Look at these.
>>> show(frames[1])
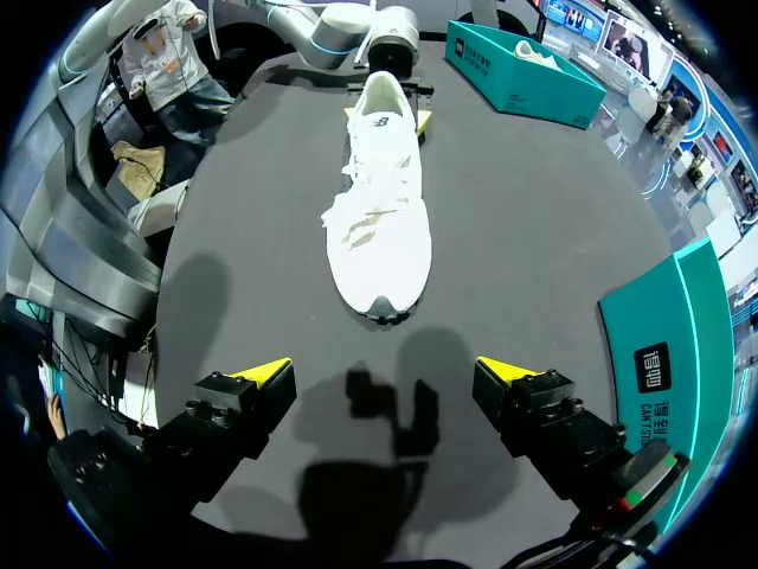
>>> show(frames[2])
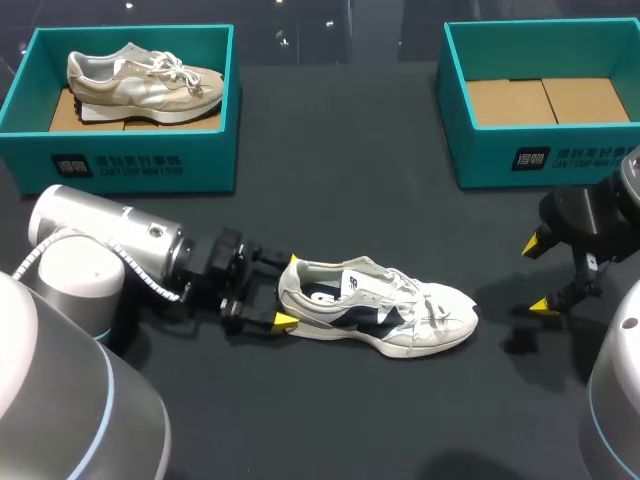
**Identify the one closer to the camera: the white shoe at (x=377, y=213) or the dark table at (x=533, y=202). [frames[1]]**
white shoe

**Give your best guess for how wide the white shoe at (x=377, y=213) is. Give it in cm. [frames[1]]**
8.6

